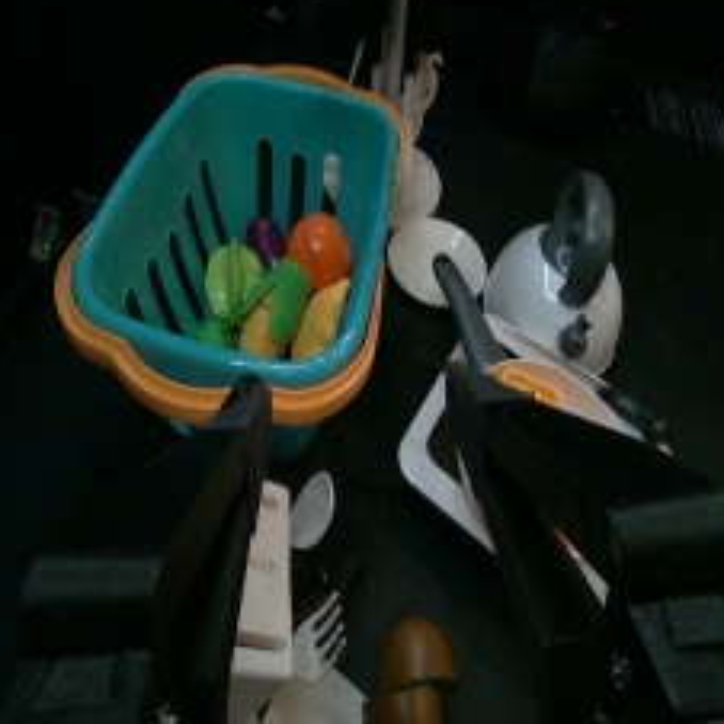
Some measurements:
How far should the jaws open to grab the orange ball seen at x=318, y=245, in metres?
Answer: 0.043
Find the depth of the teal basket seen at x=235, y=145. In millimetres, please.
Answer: 426
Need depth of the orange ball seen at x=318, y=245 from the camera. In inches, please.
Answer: 16.0
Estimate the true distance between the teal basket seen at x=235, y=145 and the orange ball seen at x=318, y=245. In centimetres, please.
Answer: 9.9
